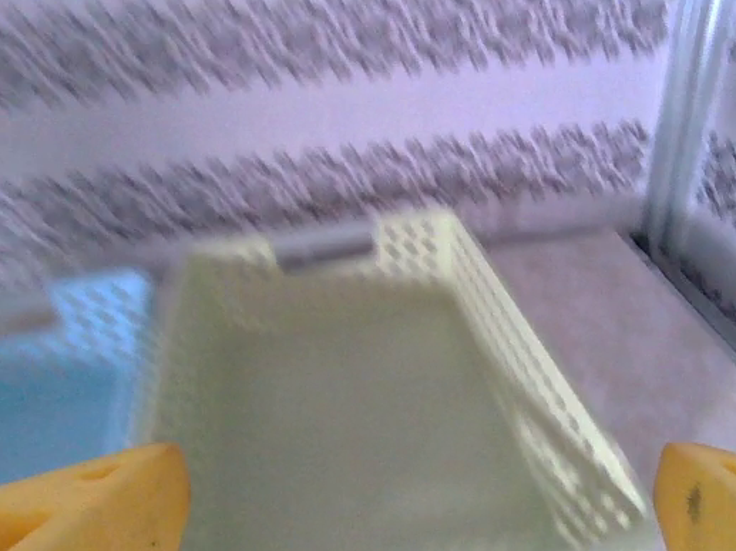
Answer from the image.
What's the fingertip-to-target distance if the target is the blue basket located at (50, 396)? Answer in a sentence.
Distance from the claw tips to the blue basket located at (50, 396) is estimated at 405 mm.
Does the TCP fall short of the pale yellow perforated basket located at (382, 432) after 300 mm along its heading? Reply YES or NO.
NO.
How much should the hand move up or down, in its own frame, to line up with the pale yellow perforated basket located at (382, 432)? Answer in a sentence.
The up/down move of the end effector in its own frame that lines it up with the pale yellow perforated basket located at (382, 432) is 182 mm down.
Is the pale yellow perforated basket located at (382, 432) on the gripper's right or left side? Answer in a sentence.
The pale yellow perforated basket located at (382, 432) lies to the gripper's left.
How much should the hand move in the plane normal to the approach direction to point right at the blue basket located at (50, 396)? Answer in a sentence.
To center the blue basket located at (50, 396) on the tool axis, the gripper moves 262 mm left and 186 mm down.
